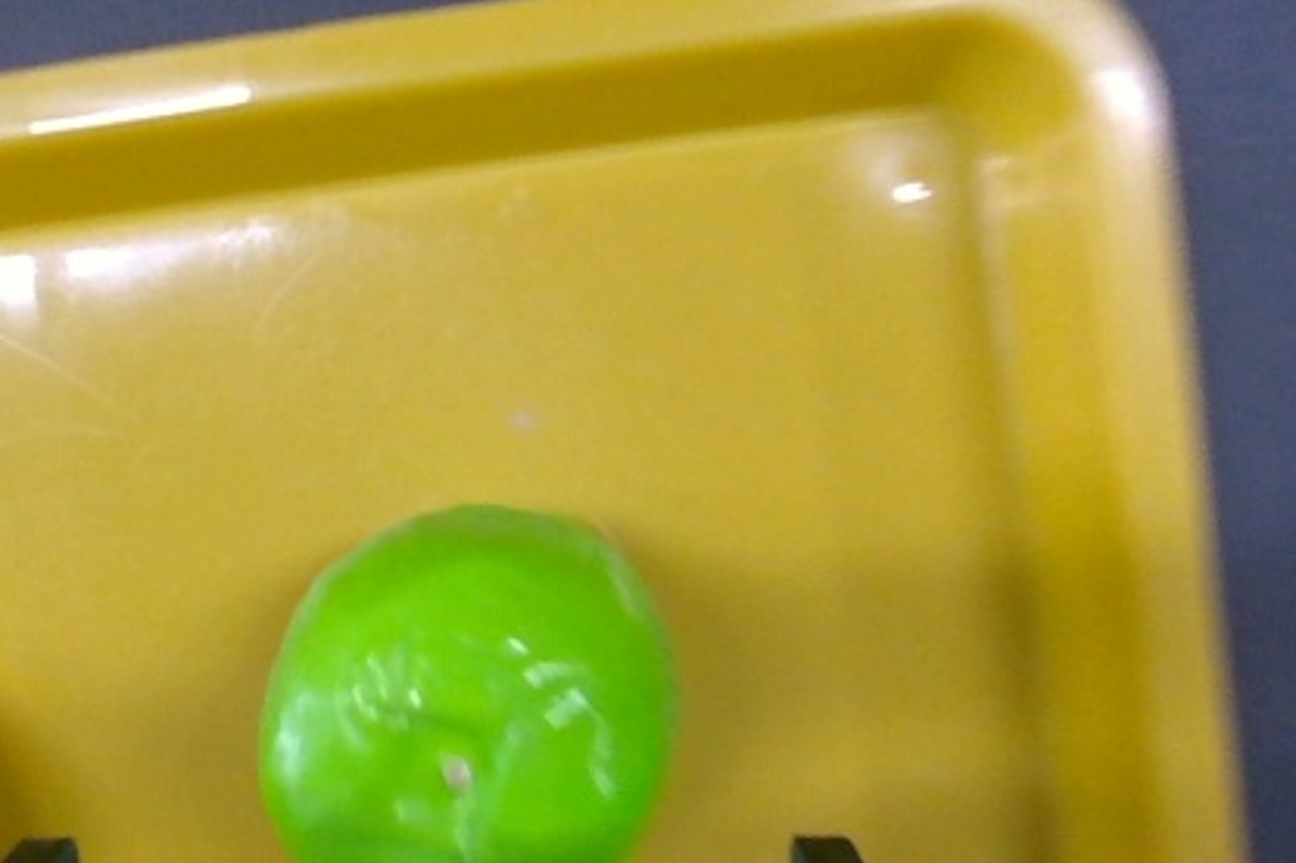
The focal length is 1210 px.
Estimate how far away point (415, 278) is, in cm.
25.2
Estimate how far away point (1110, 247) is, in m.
0.22
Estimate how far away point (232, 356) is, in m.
0.25
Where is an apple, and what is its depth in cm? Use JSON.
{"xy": [468, 718], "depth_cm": 19.5}
